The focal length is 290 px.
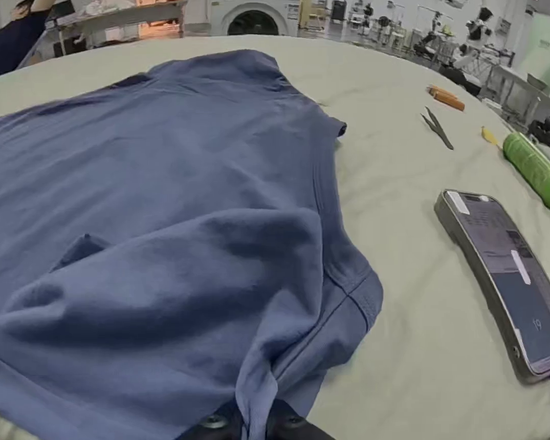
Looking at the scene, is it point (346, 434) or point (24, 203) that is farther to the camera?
point (24, 203)

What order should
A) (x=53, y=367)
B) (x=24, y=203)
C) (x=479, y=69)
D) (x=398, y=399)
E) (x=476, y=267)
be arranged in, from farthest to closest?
(x=479, y=69) > (x=24, y=203) > (x=476, y=267) > (x=398, y=399) > (x=53, y=367)

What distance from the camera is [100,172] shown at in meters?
0.232

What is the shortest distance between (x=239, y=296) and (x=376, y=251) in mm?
104

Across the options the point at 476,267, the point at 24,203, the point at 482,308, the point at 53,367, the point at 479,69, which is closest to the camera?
the point at 53,367

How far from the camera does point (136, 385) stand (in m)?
0.086

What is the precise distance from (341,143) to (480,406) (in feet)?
0.831

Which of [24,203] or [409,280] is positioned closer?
[409,280]

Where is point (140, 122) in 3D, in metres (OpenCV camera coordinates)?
(-0.151, -0.119, 0.306)

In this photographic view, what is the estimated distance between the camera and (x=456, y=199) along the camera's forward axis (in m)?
0.222

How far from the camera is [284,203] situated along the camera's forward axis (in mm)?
203

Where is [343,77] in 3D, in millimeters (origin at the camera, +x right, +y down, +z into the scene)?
(129, -276, 515)

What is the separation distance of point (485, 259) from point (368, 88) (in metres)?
0.403

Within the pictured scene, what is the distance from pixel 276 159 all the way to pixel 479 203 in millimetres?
187

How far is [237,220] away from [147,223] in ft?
0.295

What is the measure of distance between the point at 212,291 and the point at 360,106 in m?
0.365

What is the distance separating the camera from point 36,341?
0.286ft

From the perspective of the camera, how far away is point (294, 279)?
119 millimetres

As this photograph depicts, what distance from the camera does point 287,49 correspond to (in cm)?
71.3

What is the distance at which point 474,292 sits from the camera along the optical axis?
16.2 cm

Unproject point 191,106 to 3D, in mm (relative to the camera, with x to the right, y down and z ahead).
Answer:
(-99, -142, 336)

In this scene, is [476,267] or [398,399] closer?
[398,399]

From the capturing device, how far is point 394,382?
0.118 m
